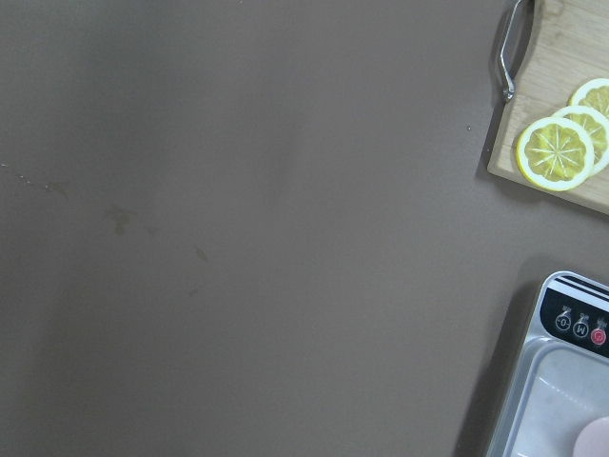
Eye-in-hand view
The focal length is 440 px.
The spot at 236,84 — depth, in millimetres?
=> About 357 millimetres from the camera.
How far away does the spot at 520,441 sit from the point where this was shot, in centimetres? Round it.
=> The spot at 520,441 sits about 30 centimetres away.
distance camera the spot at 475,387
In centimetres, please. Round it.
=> It's roughly 34 centimetres from the lens.
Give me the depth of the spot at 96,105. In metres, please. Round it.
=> The depth is 0.35 metres.
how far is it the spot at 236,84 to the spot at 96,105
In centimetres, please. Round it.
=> I'd say 11 centimetres.
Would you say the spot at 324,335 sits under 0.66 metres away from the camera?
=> yep
